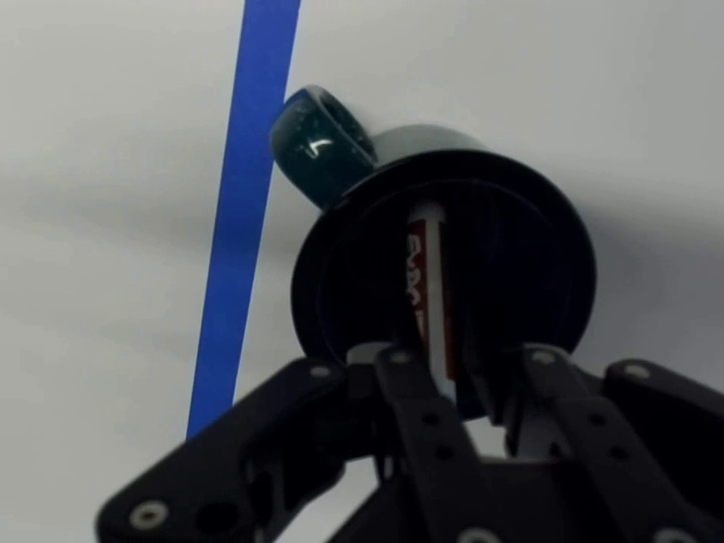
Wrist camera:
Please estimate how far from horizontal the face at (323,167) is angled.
8 degrees.
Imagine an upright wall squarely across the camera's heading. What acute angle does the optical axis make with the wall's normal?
68 degrees.
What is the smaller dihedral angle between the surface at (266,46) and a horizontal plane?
0 degrees.
